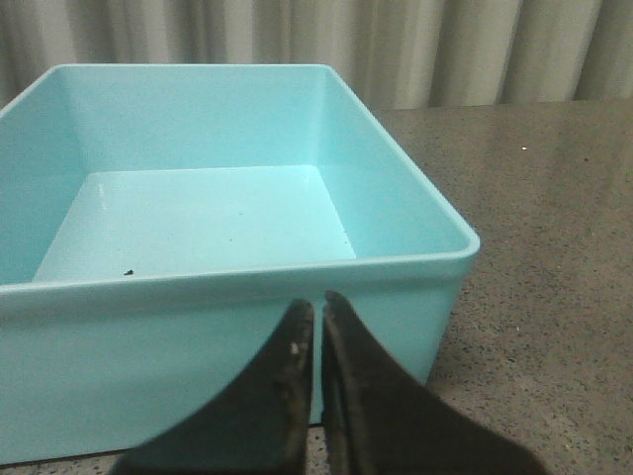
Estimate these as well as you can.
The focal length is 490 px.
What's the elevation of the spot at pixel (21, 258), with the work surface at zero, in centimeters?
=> approx. 2.2 cm
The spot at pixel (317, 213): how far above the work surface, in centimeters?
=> approx. 0.0 cm
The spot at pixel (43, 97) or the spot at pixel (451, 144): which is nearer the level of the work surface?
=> the spot at pixel (451, 144)
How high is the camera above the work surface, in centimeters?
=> approx. 21.0 cm
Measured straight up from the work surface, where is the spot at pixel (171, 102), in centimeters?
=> approx. 7.1 cm
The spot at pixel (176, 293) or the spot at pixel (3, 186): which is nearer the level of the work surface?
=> the spot at pixel (3, 186)
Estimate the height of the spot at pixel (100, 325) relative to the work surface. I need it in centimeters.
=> approx. 8.2 cm
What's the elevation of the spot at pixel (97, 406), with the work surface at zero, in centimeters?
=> approx. 3.7 cm
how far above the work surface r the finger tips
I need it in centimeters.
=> approx. 12.4 cm
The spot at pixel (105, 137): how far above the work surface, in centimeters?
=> approx. 3.9 cm
